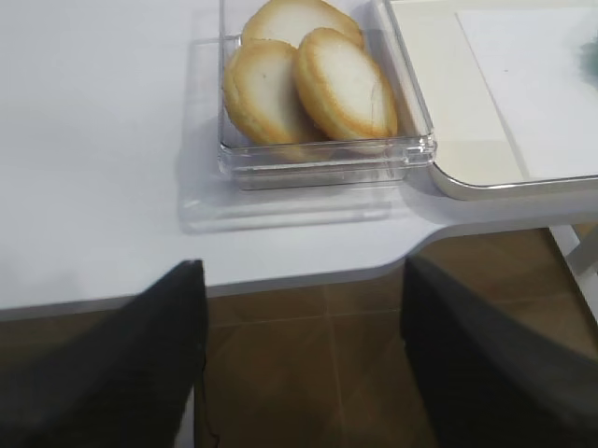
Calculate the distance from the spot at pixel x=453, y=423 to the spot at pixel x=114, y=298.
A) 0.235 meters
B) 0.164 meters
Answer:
A) 0.235 meters
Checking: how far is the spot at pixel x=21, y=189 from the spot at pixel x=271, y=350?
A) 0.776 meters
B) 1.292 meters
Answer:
A) 0.776 meters
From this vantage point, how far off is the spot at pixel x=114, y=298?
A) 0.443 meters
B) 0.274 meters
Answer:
B) 0.274 meters
